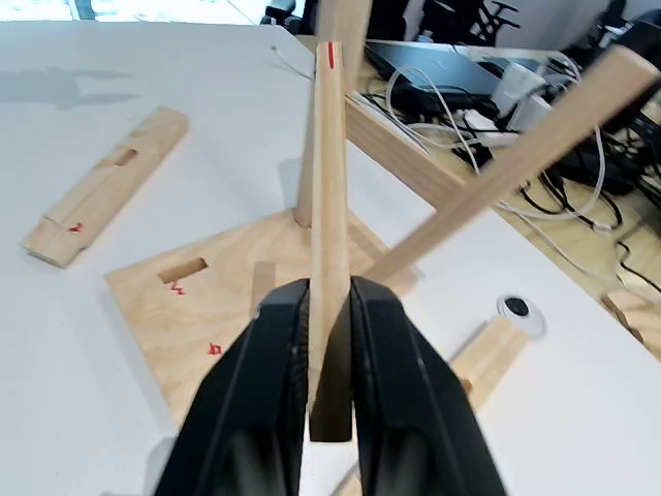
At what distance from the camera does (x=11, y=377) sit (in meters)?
0.204

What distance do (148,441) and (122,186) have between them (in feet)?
0.758

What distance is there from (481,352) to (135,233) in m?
0.336

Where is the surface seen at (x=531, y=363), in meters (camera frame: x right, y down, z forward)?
(0.201, 0.097, 0.315)

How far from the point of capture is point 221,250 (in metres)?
0.278

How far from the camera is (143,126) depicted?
36.8 cm

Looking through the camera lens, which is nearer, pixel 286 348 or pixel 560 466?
pixel 286 348

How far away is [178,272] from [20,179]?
0.638 ft

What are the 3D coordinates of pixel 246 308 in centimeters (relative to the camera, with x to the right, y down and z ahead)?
(-6.7, 3.4, 25.1)

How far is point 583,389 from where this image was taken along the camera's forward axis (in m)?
0.310

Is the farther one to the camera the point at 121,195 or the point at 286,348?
the point at 121,195

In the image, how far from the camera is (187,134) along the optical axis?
1.300 feet

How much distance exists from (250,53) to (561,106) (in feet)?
1.948

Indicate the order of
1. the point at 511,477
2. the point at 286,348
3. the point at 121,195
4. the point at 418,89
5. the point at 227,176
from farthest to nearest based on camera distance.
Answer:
the point at 418,89
the point at 227,176
the point at 121,195
the point at 511,477
the point at 286,348

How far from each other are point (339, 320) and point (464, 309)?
0.941ft

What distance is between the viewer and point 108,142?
1.166ft

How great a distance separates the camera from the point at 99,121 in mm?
372

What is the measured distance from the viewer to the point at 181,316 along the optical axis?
0.787 ft

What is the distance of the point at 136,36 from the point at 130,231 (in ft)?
1.438

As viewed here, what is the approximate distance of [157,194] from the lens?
1.061ft

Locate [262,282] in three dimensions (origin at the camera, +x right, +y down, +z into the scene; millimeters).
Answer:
(-57, 14, 267)

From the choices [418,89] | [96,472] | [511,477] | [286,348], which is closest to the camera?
[286,348]
